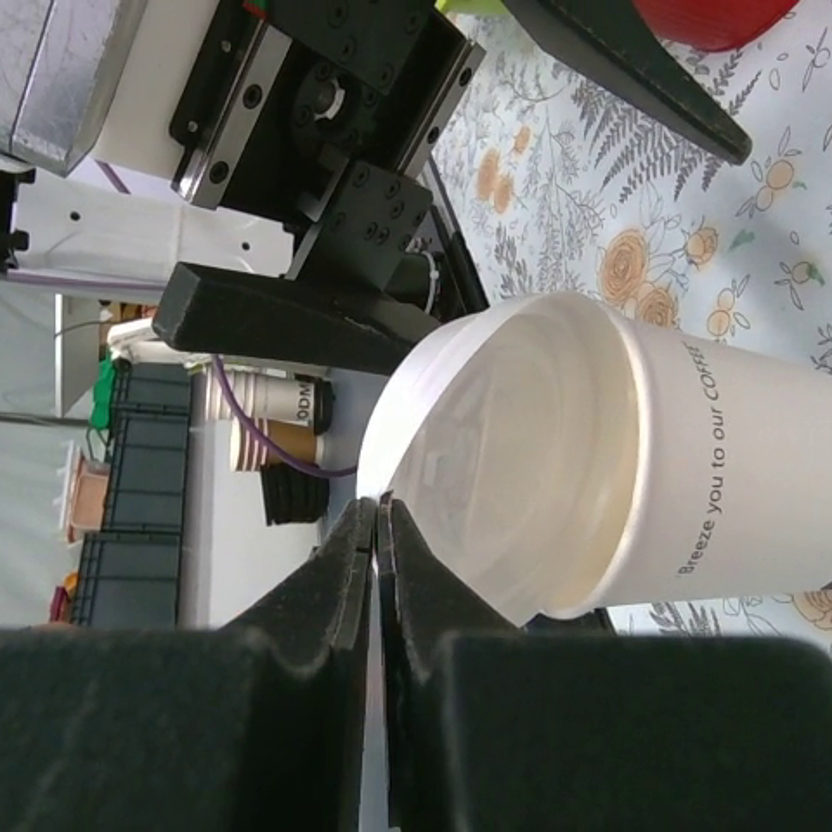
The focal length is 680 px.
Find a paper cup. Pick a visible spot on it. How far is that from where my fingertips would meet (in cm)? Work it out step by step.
Where the fingertips would meet: pixel (377, 511), depth ≈ 14.9 cm
Paper cup: pixel (505, 460), depth ≈ 15.5 cm
Ahead = object depth - fingertip depth = 15.5 - 14.9 = 0.6 cm
Right of the fingertips ≈ 2.9 cm
Down from the fingertips ≈ -1.1 cm
Straight-line distance = √(ahead² + right² + down²) = √(0.6² + 2.9² + (-1.1)²) = 3.2 cm
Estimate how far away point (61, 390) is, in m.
1.139
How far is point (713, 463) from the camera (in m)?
0.154
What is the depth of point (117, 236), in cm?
48.7
